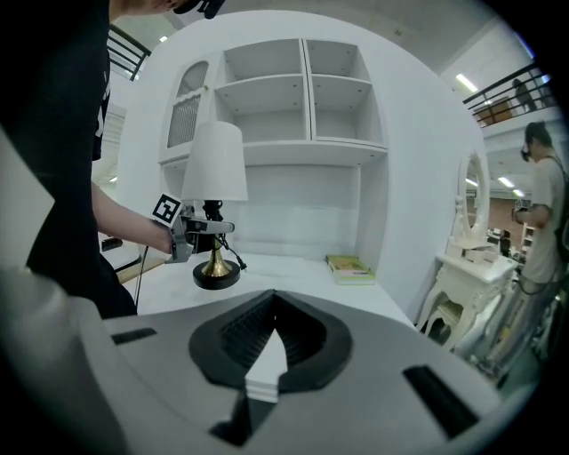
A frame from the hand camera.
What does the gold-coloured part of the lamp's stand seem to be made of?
It seems to be made of shiny metal.
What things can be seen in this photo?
There is a table lamp, a white desk with shelves above it, a small green and yellow item on the desk, a white vanity with a mirror, and people.
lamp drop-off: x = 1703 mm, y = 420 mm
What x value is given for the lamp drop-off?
The x value given for the lamp drop-off is 1703 mm.
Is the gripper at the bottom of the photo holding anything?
No, the gripper at the bottom doesn't appear to be holding anything.
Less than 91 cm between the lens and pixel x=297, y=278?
Yes.
